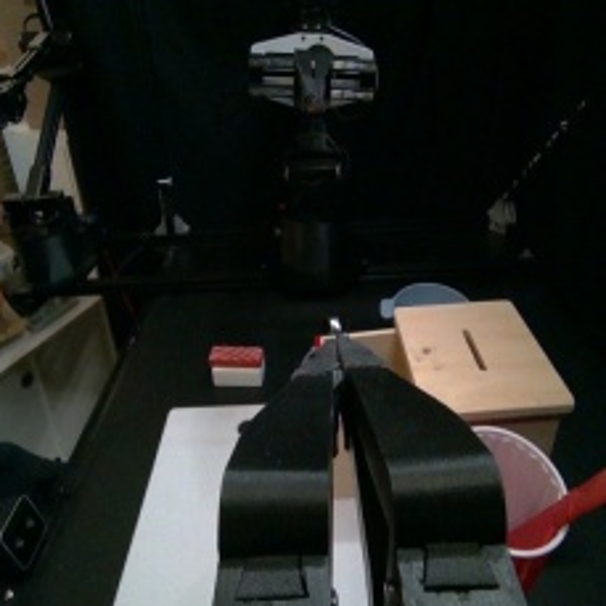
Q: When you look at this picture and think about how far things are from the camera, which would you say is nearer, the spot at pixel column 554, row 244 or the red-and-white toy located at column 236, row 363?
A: red-and-white toy located at column 236, row 363
